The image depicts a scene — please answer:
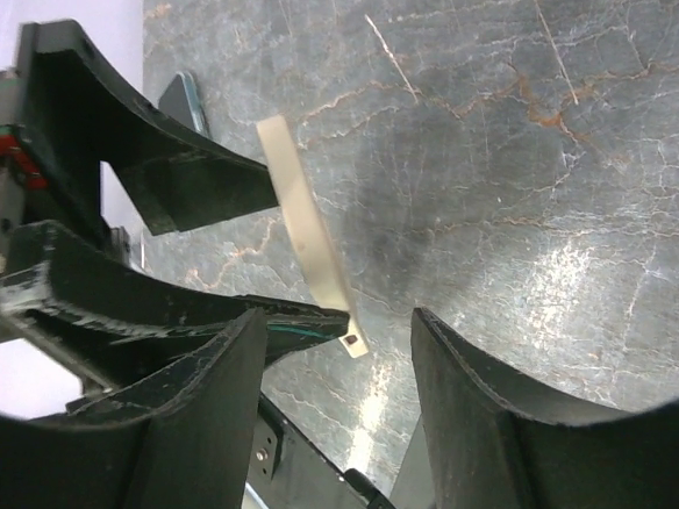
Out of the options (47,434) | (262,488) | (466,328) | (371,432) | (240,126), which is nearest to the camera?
(47,434)

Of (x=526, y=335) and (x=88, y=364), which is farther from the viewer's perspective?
(x=526, y=335)

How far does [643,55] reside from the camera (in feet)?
0.594

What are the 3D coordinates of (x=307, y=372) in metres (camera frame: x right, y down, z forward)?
(-0.027, 0.099, 0.381)

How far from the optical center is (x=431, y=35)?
0.816 feet

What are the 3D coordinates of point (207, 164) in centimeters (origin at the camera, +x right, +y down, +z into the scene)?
(-5.8, -3.9, 19.9)

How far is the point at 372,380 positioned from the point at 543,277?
5.92 inches

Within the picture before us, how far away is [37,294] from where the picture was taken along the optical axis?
0.095 metres

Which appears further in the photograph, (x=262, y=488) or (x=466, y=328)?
(x=262, y=488)

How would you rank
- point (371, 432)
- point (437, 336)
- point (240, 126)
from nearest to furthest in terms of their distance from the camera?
point (437, 336) → point (371, 432) → point (240, 126)

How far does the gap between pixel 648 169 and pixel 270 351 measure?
172 mm

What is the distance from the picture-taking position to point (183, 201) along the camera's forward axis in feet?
0.693

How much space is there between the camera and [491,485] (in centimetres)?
6.8

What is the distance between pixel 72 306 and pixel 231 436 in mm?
45

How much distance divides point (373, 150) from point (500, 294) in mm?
120

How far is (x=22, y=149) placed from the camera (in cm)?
12.8

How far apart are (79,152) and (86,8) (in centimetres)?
48.7

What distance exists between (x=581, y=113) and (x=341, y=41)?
164 millimetres

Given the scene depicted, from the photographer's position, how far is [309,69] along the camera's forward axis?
32.3 centimetres

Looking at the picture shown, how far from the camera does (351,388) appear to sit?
0.343 m

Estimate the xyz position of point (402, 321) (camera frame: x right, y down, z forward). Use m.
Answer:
(0.041, 0.044, 0.296)

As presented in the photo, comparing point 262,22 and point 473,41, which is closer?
point 473,41

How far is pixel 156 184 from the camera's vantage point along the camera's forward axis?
0.655 ft
